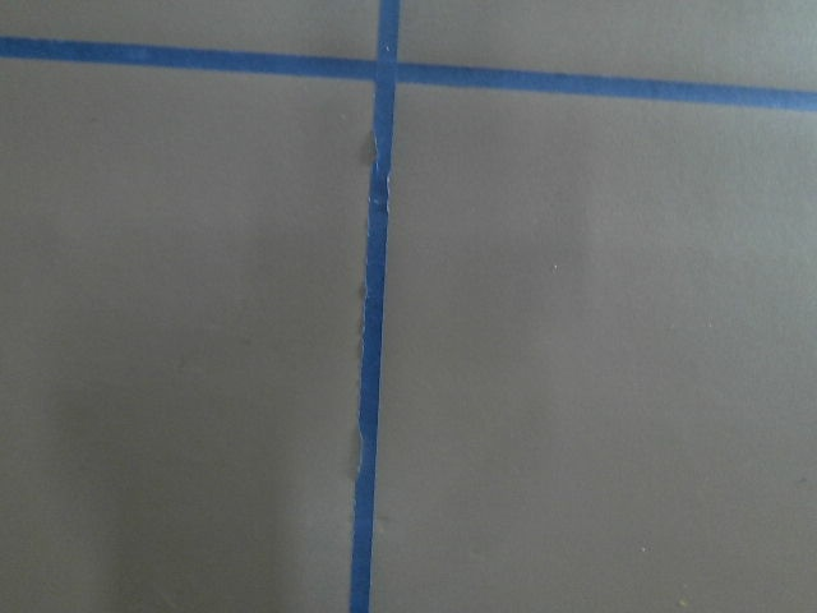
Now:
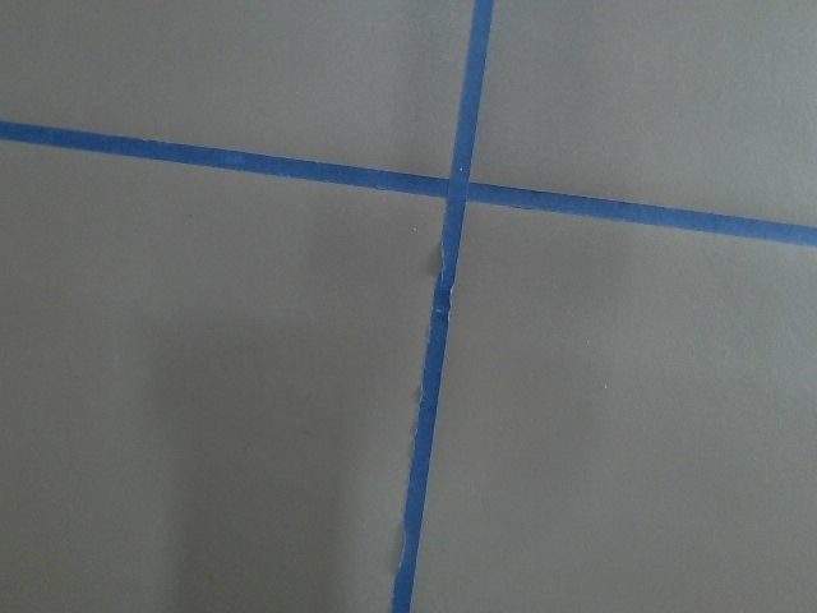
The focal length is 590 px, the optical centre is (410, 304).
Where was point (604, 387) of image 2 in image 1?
[554, 268]
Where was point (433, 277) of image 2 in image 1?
[367, 167]
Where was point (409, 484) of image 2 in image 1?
[361, 386]
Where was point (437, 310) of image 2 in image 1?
[374, 201]
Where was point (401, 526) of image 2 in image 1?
[357, 431]
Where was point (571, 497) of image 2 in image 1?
[529, 383]
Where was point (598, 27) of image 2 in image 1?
out of view
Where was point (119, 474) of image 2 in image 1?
[47, 406]
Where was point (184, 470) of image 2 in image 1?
[118, 395]
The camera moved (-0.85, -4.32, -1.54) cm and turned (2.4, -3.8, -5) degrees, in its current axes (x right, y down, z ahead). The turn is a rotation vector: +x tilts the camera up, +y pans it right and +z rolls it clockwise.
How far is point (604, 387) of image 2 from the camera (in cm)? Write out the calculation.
Same point in image 1: (554, 268)
Lens distortion: small
Corrected for the turn = (554, 268) rotated by (-2.4, 3.8, 5) degrees = (598, 307)
Disparity in y = 307 - 387 = -80 px
Pixels from centre = 307 - 304 = 3 px
Depth = (focal length × move down - pixels from centre × move ahead) / disparity = (590 × (-4.32) - 3 × (-1.54)) / (-80) = (-2548.8 - (-4.62)) / (-80) = -2544.18 / (-80) = 31.8 cm
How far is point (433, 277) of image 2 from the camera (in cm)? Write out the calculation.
Same point in image 1: (367, 167)
Lens distortion: small
Corrected for the turn = (367, 167) rotated by (-2.4, 3.8, 5) degrees = (417, 192)
Disparity in y = 192 - 277 = -85 px
Pixels from centre = 192 - 304 = -112 px
Depth = (focal length × move down - pixels from centre × move ahead) / disparity = (590 × (-4.32) - (-112) × (-1.54)) / (-85) = (-2548.8 - 172.48) / (-85) = -2721.28 / (-85) = 32.0 cm
